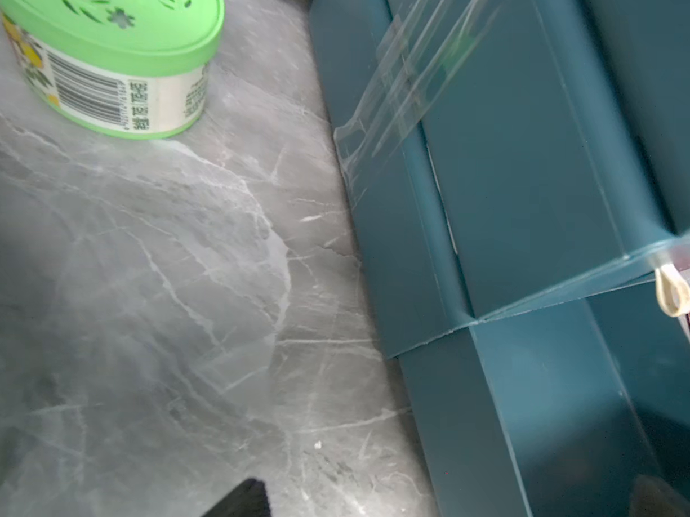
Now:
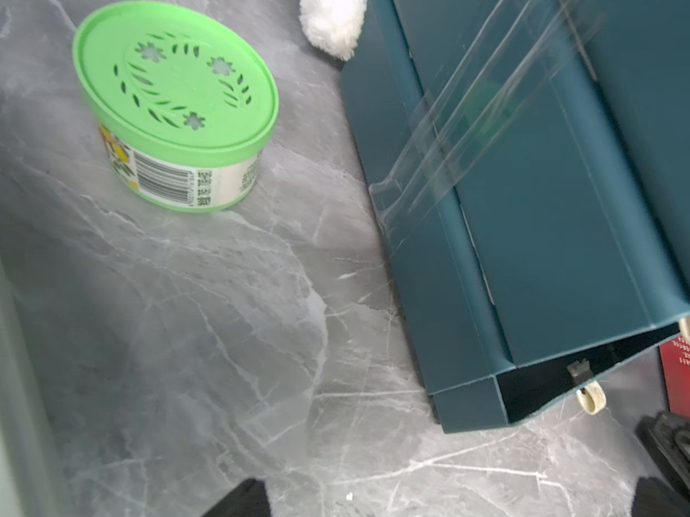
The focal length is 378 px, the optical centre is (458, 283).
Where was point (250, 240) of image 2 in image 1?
[199, 174]
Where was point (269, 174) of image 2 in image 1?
[219, 104]
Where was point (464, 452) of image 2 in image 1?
hidden
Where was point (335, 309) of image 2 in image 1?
[299, 252]
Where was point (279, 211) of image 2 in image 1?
[232, 145]
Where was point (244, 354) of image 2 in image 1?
[196, 296]
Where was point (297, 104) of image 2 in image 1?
[249, 30]
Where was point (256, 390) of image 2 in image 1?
[210, 334]
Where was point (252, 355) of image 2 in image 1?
[205, 297]
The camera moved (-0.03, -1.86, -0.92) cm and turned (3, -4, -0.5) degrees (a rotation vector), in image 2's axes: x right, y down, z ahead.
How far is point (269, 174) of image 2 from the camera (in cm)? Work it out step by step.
Match in image 1: (219, 104)
Lens distortion: small, but non-square pixels can throw off triangulation
Estimated depth ≈ 21.4 cm
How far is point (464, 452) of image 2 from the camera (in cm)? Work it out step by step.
Match in image 1: hidden, so can't triangulate
Estimated depth ≈ 22.1 cm
